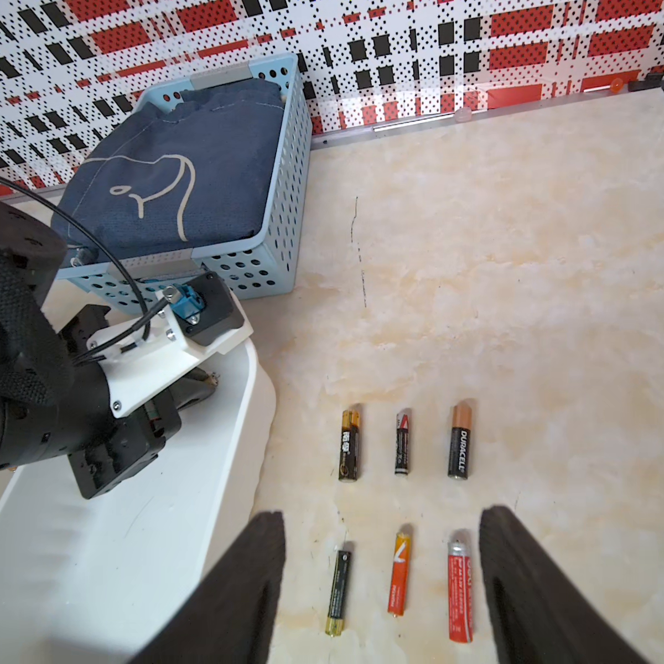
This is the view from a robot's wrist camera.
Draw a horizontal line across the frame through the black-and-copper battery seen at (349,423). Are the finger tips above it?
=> No
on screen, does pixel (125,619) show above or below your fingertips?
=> Below
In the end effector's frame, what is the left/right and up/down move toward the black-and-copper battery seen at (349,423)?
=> Left 24 mm; down 106 mm
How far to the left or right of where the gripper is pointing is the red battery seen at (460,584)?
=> Right 51 mm
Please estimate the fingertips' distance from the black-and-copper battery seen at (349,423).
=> About 200 mm
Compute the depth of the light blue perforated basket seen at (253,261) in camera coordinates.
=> About 338 mm
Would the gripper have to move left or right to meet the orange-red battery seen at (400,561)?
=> Right
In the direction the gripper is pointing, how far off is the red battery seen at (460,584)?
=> About 81 mm
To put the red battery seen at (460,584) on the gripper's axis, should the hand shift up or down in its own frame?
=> Down
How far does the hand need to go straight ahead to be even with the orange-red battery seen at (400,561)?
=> About 92 mm
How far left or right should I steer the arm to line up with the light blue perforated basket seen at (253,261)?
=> Left 115 mm
